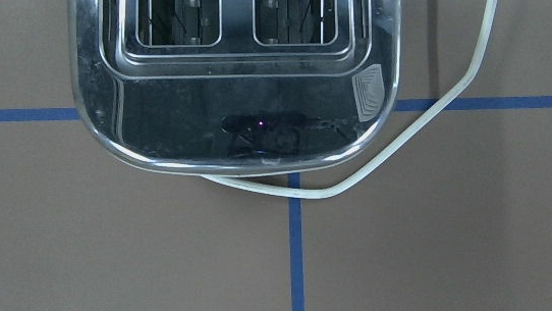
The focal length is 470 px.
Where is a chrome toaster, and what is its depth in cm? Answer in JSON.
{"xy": [231, 13], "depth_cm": 21.5}
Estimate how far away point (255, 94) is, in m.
0.212
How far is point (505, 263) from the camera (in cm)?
38.9
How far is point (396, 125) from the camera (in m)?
0.397
